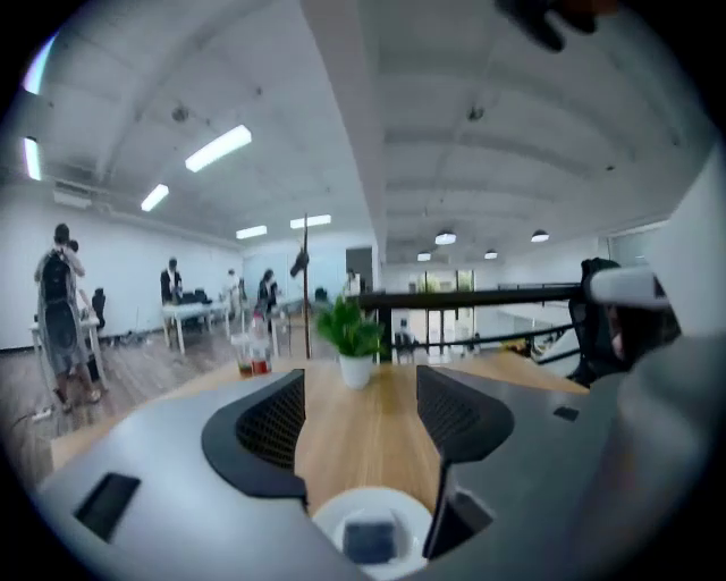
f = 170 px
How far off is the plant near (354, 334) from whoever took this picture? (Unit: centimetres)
46.6

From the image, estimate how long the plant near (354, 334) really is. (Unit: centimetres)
19.6

